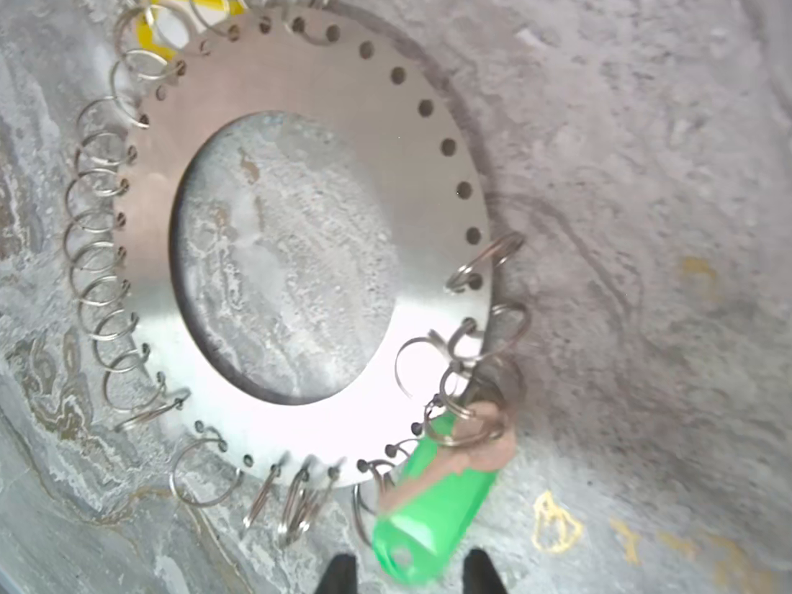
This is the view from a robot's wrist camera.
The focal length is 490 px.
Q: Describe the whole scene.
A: A flat metal ring with small wire rings threaded through holes around its edge lies on a grey stone-like surface. A green tag with a copper-coloured key is at its lower right, and part of something yellow shows at the top left. Two dark gripper fingertips are visible at the bottom.
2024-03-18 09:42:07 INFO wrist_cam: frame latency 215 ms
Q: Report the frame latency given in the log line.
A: The frame latency is 215 ms.
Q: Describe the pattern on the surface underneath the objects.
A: The surface has a marbled, stone-like pattern in grey with veins and some yellowish-brown patches.
Q: How far must the arm move sideways so the gripper is aligned with the spot at <178, 21>? Use inches. Answer in JSON. Count right as positive.
A: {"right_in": -2.9}
Q: What's the straight-line gap from fingertip to the green key at <428, 515>? Use inches. Answer in JSON.
A: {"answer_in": 1.3}
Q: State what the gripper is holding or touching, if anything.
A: The gripper does not appear to be holding anything; its dark fingertips are apart at the bottom edge of the view.
Q: how far in front of the tool tip is the spot at <178, 21>, along the approach
Use inches. Answer in JSON.
A: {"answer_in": 4.8}
Q: you need to point at the spot at <178, 21> - up or down in your camera picture? Answer in JSON.
A: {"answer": "up"}
